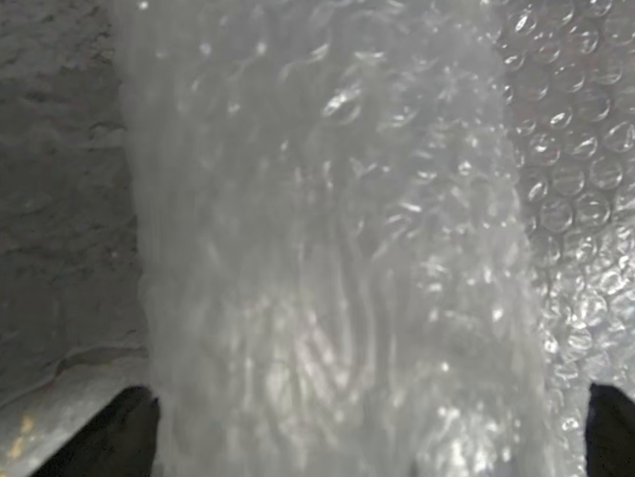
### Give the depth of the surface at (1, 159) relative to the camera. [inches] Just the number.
4.8

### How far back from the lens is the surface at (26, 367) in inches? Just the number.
5.1

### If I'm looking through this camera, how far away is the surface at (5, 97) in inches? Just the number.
4.8

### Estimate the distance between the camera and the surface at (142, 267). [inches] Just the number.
5.5

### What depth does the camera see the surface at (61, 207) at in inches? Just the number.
5.1

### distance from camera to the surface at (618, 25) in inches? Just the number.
5.1

